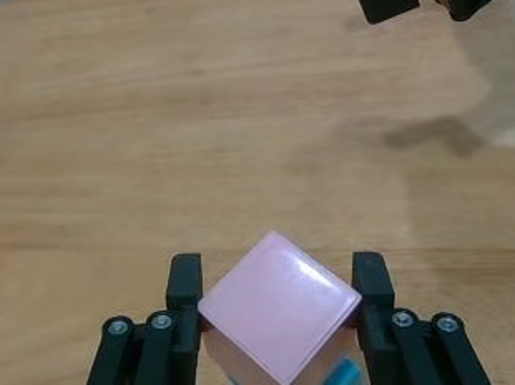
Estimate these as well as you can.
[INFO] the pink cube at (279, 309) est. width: 35 millimetres
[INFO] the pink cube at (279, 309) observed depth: 157 millimetres
